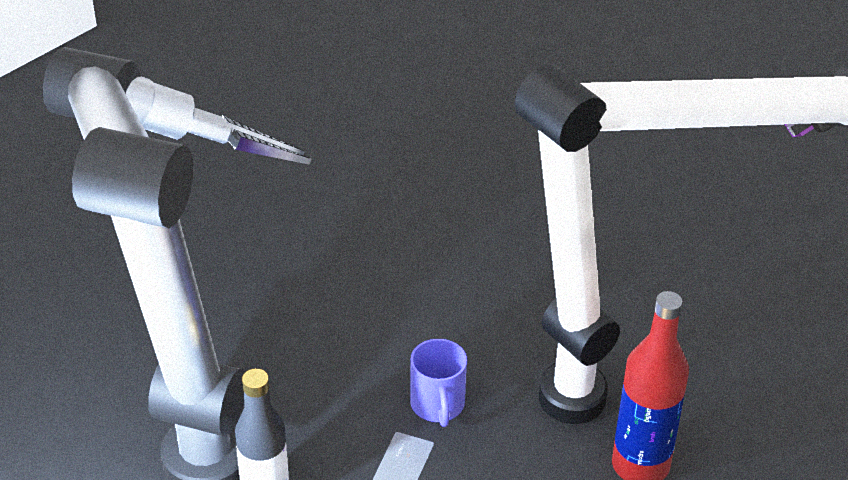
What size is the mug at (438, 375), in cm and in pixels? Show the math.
True span ≈ 10.8 cm
Opposite edges: (436, 421), (440, 339)
Span in the image = √((440 - 436)² + (421 - 339)²) = 82 px
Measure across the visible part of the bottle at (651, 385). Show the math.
True span ≈ 7.2 cm
Opposite edges: (624, 381), (684, 391)
Span in the image = √((684 - 624)² + (391 - 381)²) = 61 px
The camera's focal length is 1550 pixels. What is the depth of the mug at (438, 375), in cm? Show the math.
Distance from the camera = focal length × true span / span in the image = 1550 × 10.8 / 82 = 204.1 cm
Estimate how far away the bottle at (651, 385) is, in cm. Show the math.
Distance from the camera = focal length × true span / span in the image = 1550 × 7.2 / 61 = 183.0 cm
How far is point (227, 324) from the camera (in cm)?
218.6
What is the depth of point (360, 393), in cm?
209.6
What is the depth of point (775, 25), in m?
2.73
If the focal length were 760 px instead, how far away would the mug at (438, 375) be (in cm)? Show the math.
Distance from the camera = focal length × true span / span in the image = 760 × 10.8 / 82 = 100.1 cm
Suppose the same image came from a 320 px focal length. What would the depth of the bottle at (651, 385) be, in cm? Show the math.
Distance from the camera = focal length × true span / span in the image = 320 × 7.2 / 61 = 37.8 cm
